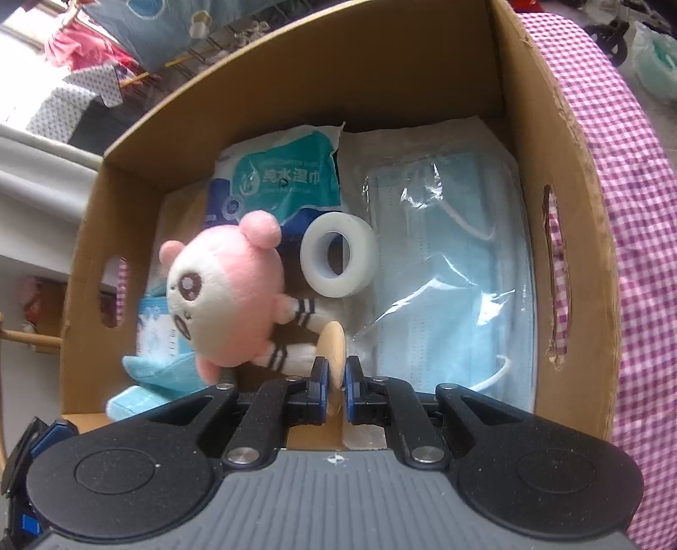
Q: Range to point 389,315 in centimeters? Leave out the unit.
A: 16.7
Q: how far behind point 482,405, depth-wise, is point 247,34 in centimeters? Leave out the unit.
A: 104.6
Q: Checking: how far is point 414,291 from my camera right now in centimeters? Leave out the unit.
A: 16.4
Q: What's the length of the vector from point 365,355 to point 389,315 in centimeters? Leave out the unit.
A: 2.6
